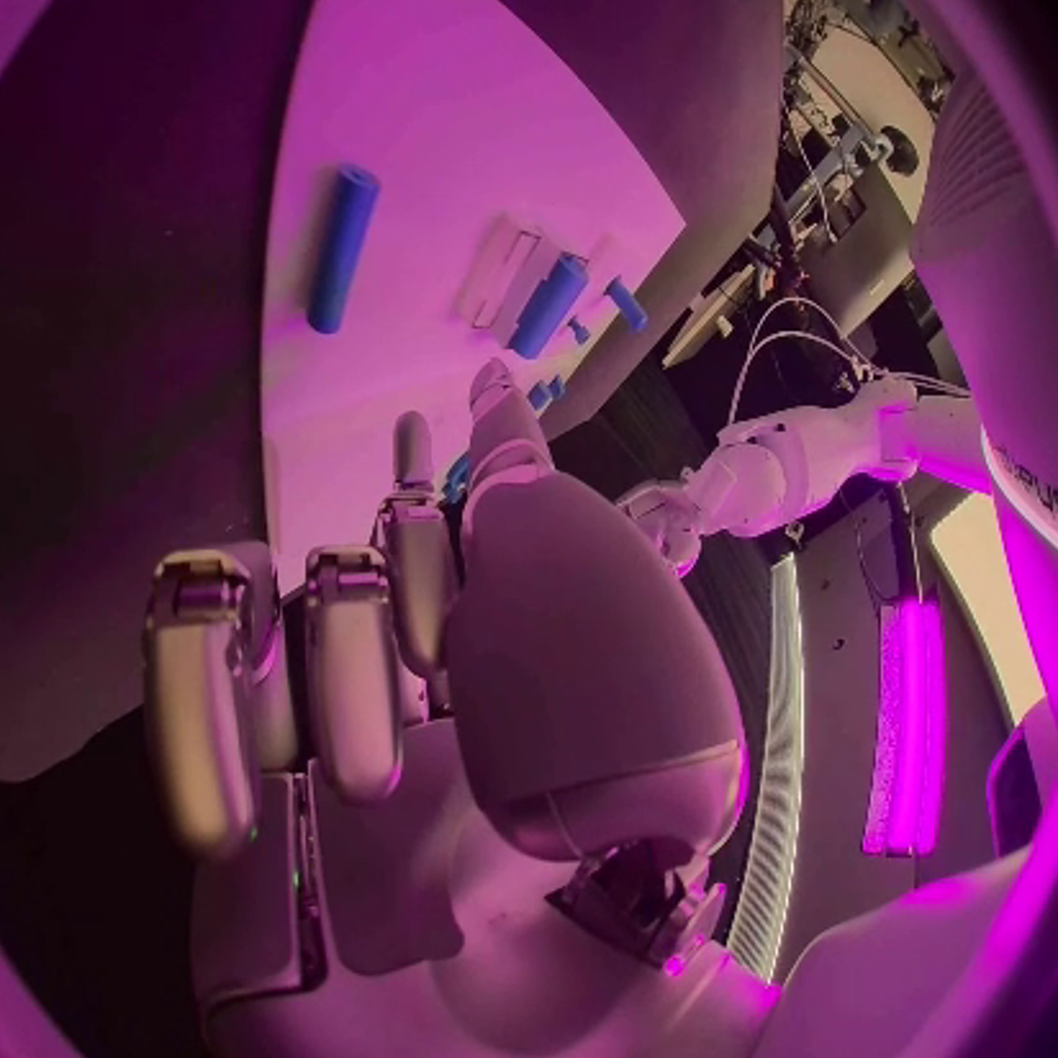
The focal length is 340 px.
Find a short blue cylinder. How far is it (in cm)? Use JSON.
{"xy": [353, 204], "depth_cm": 8.6}
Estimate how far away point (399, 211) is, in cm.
11.6
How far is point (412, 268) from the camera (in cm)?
14.4
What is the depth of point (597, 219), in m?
0.199
